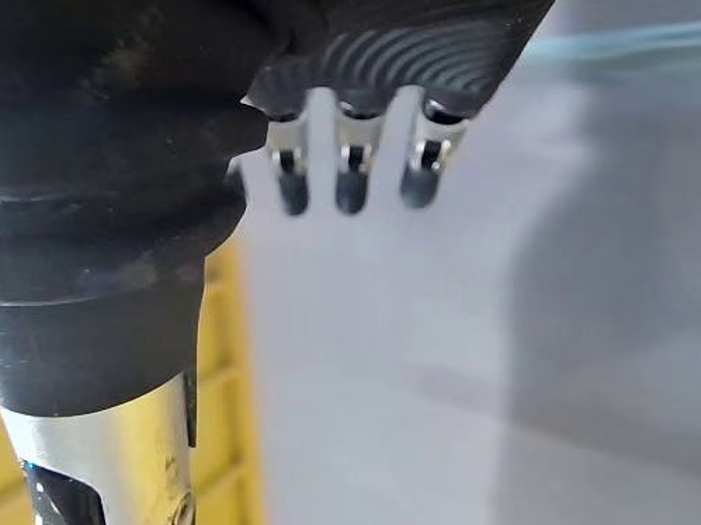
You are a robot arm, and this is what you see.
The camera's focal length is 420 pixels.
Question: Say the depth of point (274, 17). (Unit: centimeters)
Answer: Approx. 7.6 centimeters.

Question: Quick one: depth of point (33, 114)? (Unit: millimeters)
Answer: Approx. 57 millimeters.

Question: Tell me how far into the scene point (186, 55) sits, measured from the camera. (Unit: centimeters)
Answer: Approx. 6.8 centimeters.

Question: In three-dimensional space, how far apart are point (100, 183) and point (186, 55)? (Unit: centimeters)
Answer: Approx. 2.5 centimeters.

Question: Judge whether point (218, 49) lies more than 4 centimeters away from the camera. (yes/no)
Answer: Yes.

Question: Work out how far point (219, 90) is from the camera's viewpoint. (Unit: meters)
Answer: Approx. 0.077 meters.

